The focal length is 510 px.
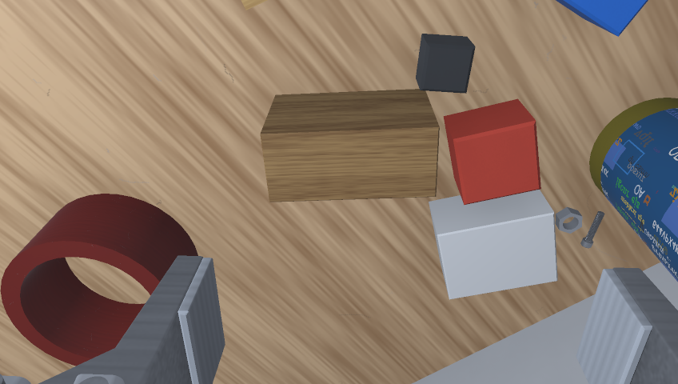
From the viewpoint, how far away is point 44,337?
29.3 centimetres

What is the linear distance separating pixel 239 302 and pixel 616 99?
0.26 metres

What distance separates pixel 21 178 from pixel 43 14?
0.10 meters

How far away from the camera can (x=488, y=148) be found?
0.24 m

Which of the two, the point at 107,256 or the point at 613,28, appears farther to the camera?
the point at 107,256

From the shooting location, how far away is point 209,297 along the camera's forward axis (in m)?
0.10

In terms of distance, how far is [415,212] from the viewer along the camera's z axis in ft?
0.99

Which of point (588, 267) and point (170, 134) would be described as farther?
point (588, 267)

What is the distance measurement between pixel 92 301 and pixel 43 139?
0.11 meters

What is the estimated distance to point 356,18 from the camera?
0.25 m

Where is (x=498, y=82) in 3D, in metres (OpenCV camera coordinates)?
(0.082, -0.056, 0.262)

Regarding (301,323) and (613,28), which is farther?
(301,323)

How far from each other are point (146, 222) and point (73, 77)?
86mm

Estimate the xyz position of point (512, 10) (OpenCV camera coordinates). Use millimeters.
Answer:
(83, -87, 244)

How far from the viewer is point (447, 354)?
0.36 meters

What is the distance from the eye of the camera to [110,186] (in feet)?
0.98

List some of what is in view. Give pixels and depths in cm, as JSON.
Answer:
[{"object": "bolt", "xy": [592, 230], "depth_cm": 30.1}, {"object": "box", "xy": [495, 243], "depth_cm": 26.9}, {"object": "block", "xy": [444, 63], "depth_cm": 23.5}, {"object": "nut", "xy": [570, 225], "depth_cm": 30.1}]

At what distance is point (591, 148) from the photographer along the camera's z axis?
0.28m
